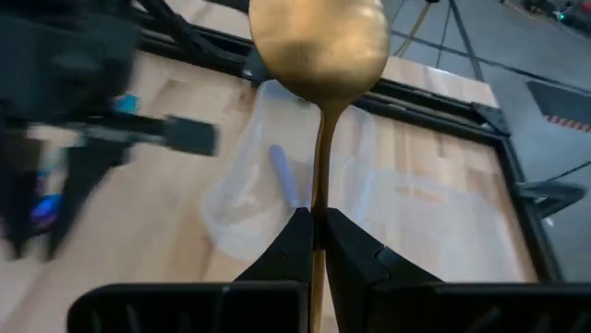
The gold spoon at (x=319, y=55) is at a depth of 8.7 centimetres.
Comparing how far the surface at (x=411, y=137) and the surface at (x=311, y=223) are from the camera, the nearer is the surface at (x=311, y=223).
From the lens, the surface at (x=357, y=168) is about 41.2 centimetres away.
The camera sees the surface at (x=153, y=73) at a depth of 43.5 centimetres.
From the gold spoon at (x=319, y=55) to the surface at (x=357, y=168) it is 33.6 centimetres.
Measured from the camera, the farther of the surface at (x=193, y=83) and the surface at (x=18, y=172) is the surface at (x=193, y=83).
